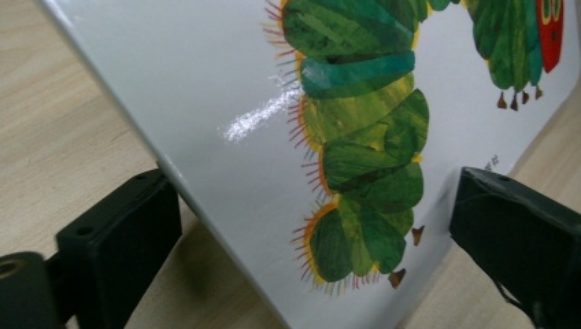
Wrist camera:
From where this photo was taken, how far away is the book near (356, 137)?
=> 7.2 cm.
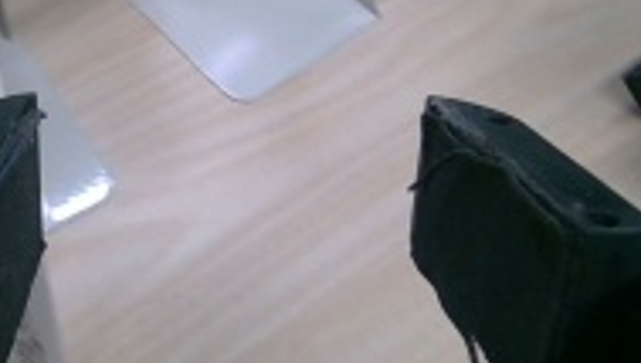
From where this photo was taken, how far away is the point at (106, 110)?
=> 28.4 cm.
